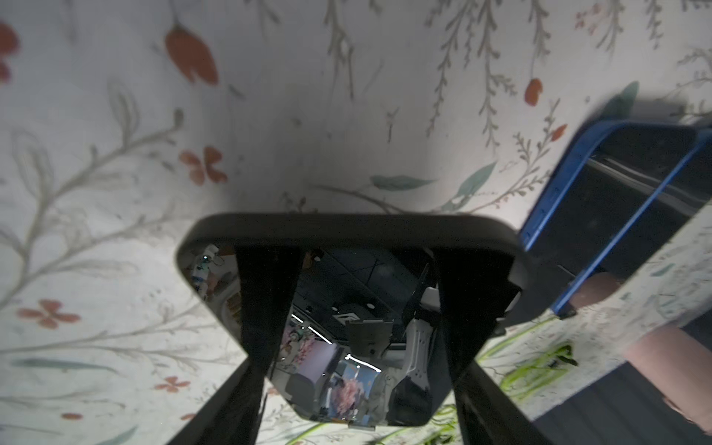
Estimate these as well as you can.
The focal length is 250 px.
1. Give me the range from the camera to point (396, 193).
10.0 centimetres
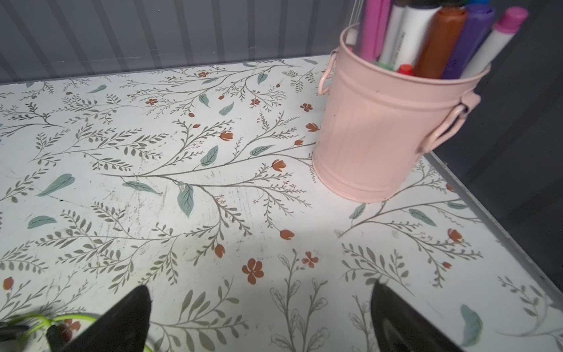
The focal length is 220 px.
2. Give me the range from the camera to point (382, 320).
9.5 centimetres
